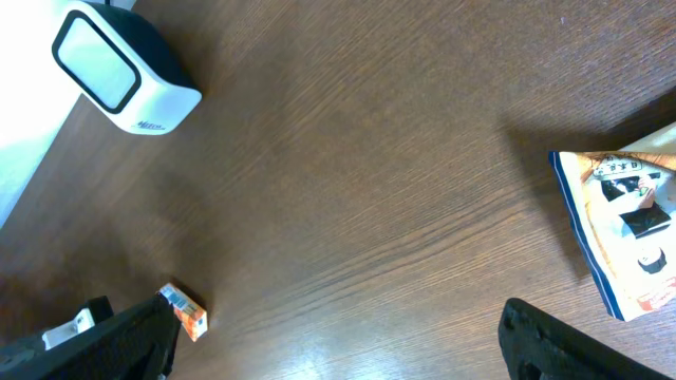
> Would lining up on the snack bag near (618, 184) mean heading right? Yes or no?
yes
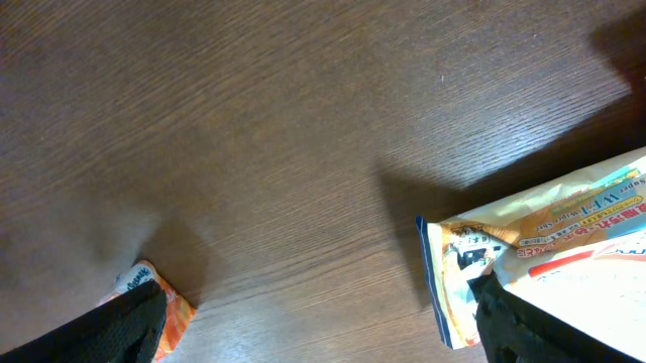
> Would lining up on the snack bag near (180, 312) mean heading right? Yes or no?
no
